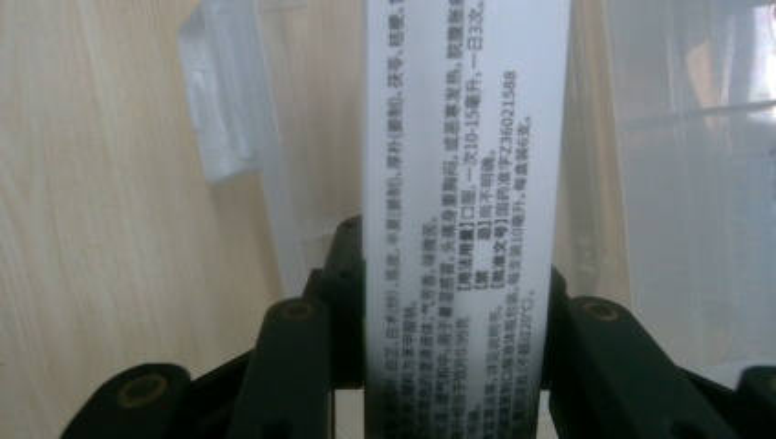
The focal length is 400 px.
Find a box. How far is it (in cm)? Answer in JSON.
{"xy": [458, 183], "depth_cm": 6.2}
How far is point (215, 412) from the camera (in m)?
0.066
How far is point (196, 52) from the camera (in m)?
0.170
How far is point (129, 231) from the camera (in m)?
0.232
